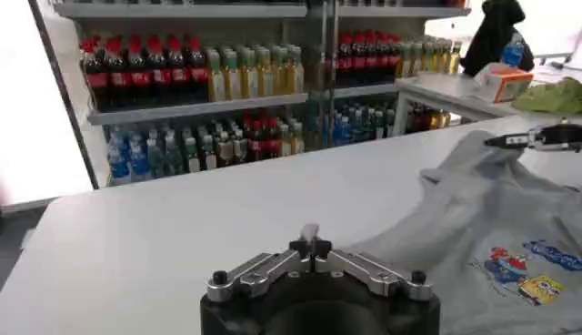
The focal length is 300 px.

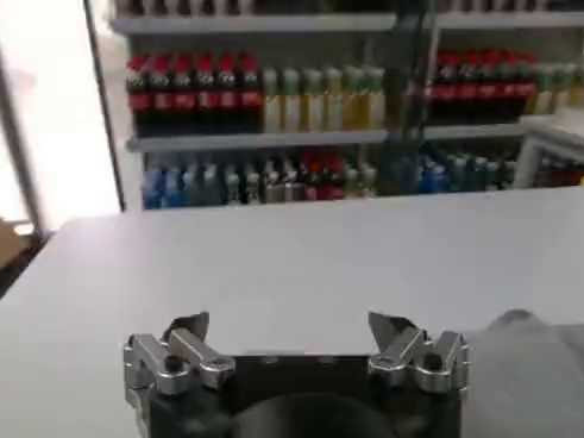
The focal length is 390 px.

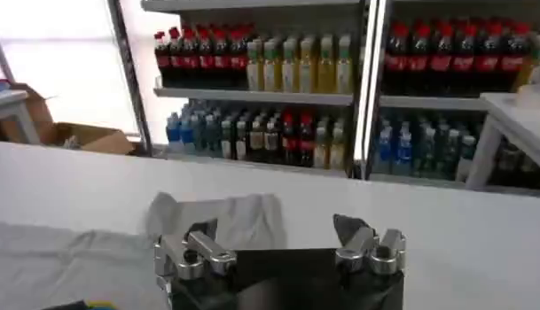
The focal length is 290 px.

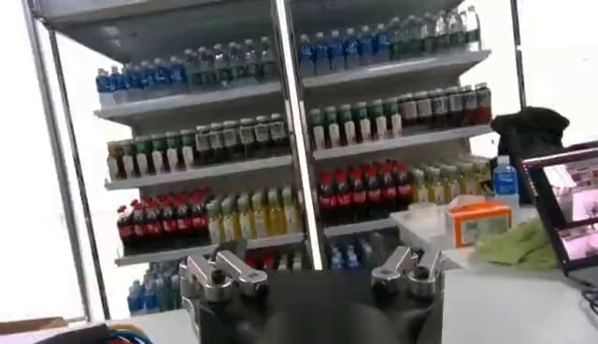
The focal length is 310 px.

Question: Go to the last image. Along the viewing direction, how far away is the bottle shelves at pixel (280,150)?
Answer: around 1.494 meters

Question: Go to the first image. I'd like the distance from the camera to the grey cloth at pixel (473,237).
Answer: around 0.393 meters

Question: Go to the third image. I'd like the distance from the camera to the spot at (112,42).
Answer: around 2.066 meters

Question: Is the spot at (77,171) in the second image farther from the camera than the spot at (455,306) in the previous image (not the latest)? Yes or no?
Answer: yes

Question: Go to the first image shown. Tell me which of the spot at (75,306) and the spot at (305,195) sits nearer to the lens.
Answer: the spot at (75,306)

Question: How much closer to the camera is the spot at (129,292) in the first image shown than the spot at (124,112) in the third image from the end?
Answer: 1.013 meters

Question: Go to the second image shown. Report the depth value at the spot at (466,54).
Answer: around 1.486 meters

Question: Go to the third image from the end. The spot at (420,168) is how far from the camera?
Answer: around 1.519 meters

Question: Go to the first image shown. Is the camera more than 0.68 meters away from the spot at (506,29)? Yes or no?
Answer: yes

